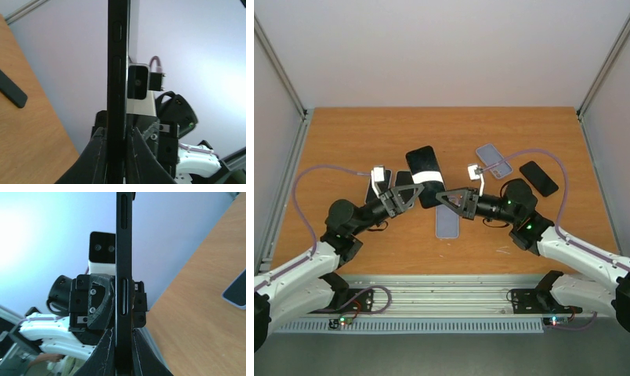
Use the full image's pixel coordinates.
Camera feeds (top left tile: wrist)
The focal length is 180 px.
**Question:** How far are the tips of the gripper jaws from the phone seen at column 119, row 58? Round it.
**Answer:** about 5 cm

